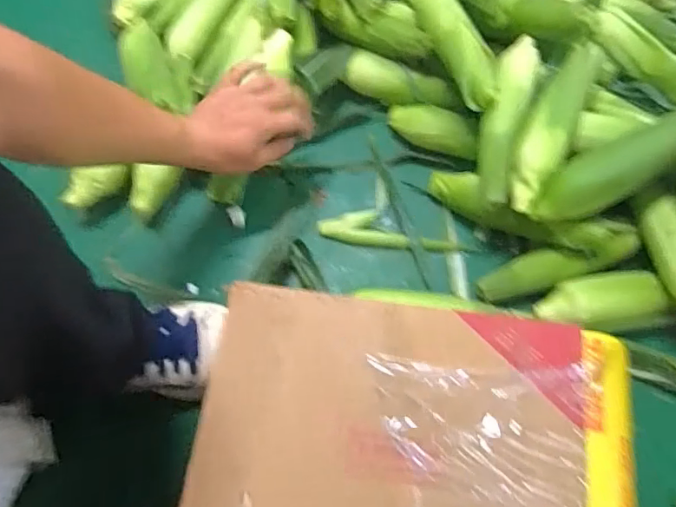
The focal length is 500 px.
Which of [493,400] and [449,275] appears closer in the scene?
[493,400]

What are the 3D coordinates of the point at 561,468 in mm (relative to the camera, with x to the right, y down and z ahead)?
(170, 163, 364)

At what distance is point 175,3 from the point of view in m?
0.75

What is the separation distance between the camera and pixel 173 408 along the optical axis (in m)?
0.58

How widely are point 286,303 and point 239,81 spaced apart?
30.6 centimetres

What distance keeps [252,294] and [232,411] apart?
94 millimetres

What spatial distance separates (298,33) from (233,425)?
1.698 ft

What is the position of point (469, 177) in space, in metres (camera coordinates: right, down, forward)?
(0.171, -0.098, 0.632)

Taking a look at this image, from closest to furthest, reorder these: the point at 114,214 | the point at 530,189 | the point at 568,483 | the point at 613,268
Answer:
1. the point at 568,483
2. the point at 530,189
3. the point at 613,268
4. the point at 114,214

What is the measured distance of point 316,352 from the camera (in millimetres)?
403

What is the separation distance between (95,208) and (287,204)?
0.813ft

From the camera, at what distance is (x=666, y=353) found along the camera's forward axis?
22.22 inches

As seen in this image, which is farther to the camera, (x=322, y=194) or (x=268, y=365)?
(x=322, y=194)

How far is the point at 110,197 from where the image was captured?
674 mm

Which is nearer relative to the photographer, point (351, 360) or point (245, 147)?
point (351, 360)

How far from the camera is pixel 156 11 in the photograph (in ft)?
2.47

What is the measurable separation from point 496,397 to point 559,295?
0.807 ft

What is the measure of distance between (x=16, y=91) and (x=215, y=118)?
0.723 ft

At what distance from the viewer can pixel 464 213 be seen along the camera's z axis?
2.083 ft

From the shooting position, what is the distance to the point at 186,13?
0.74 metres

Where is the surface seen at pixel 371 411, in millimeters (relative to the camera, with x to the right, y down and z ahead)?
(27, 123, 385)

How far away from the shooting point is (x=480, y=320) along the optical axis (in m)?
0.40

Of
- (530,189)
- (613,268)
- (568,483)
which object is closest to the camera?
(568,483)
